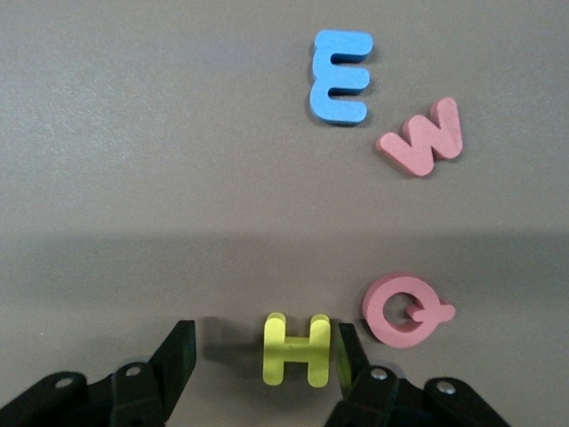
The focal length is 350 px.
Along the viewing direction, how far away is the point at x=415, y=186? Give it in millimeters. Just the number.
153

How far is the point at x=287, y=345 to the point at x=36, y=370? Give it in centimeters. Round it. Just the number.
12

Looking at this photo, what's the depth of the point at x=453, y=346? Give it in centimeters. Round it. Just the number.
16

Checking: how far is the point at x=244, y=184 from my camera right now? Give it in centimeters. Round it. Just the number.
15

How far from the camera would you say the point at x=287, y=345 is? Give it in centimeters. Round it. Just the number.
15

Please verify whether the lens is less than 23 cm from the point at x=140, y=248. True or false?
true

